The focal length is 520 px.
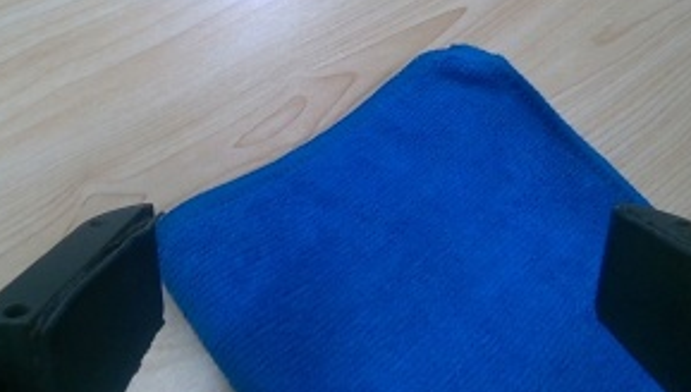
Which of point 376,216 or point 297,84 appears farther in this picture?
point 297,84

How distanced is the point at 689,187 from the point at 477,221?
9.2 cm

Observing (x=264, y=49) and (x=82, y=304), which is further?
(x=264, y=49)

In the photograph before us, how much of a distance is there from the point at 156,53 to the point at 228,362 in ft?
0.446

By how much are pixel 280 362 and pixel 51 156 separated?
11.5 centimetres

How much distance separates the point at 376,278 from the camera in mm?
174

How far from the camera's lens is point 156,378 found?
0.151 m

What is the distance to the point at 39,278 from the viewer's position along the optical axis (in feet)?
0.224

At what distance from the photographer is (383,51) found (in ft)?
0.756

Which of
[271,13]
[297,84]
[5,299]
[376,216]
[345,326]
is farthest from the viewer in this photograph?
[271,13]

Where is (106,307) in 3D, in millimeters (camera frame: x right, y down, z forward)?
(-35, 16, 75)

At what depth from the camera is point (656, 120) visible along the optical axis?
22.7 centimetres

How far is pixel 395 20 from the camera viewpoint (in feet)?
0.794

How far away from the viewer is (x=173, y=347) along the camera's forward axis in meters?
0.157

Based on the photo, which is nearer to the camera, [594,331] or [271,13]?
[594,331]

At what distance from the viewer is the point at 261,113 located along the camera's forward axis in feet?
0.676

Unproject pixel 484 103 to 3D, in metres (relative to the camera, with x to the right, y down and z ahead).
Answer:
(0.056, -0.038, 0.215)

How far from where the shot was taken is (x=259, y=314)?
157mm

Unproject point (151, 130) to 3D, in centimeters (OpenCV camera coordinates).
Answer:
(-7.5, -2.5, 19.6)

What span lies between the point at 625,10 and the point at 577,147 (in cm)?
10.2

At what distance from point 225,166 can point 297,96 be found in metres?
0.044

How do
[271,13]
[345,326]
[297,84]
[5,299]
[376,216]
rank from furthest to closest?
[271,13] → [297,84] → [376,216] → [345,326] → [5,299]

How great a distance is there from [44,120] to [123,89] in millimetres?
32
